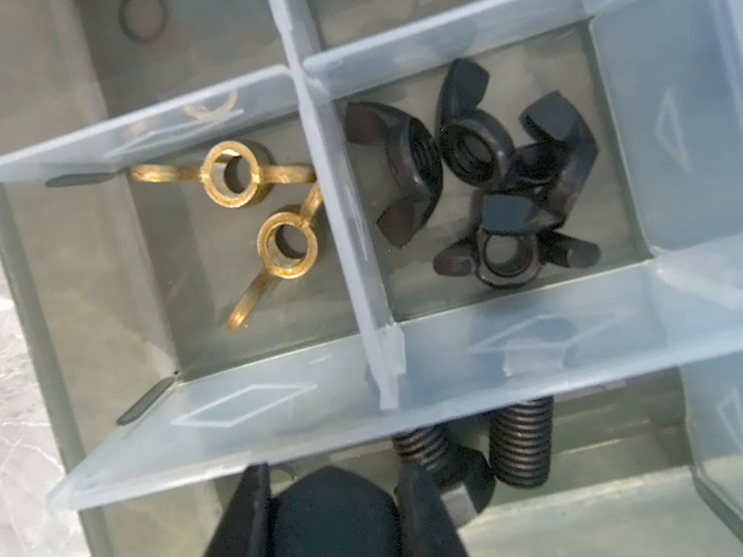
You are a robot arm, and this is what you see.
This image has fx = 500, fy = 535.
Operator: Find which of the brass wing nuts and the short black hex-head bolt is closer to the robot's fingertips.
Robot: short black hex-head bolt
